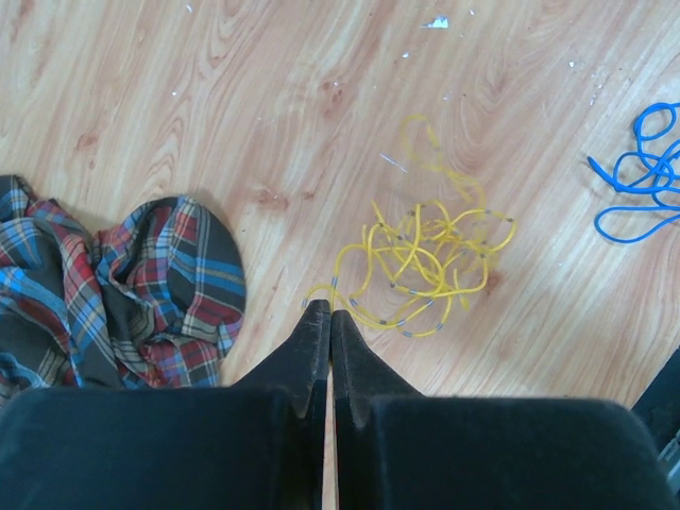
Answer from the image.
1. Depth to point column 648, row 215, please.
Roughly 27.8 cm.
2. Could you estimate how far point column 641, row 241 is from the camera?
Point column 641, row 241 sits about 28.1 cm away.
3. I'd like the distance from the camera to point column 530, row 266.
Roughly 30.1 cm from the viewpoint.
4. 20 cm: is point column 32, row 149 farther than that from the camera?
Yes.
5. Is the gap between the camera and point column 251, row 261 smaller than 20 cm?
No.
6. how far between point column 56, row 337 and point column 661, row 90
My estimate is 44.9 cm.
